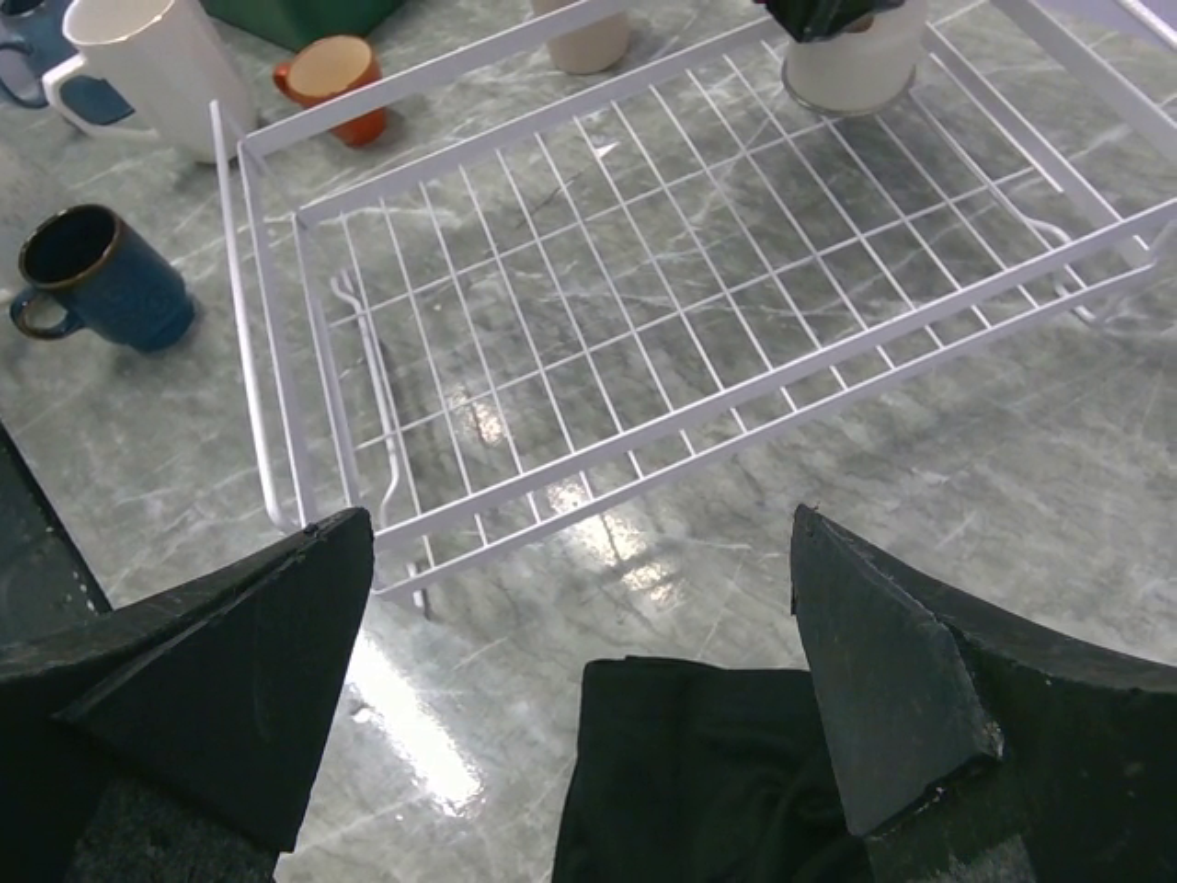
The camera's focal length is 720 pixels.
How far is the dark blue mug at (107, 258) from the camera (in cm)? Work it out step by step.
True size ≈ 7.6 cm
Edge pixels: (99, 334), (113, 212)
Size in pixels = √((113 - 99)² + (334 - 212)²) = 123 px
Distance = focal length × true size / size in pixels = 720 × 7.6 / 123 = 44.5 cm
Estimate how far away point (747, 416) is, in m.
0.393
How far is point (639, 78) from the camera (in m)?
0.448
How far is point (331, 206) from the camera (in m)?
0.447
